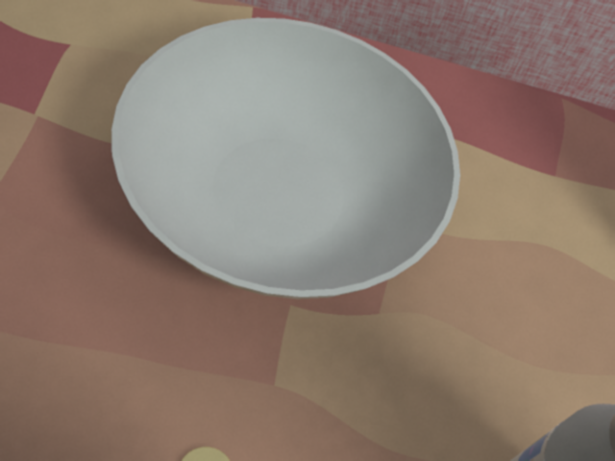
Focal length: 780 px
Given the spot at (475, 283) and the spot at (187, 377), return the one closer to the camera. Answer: the spot at (187, 377)
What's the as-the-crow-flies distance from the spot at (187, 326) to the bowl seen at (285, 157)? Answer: 0.109 m
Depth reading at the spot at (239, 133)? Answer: 0.416 m
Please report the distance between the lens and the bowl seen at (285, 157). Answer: 0.413 m
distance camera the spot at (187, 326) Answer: 0.356 m
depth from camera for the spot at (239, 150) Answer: 0.410 m
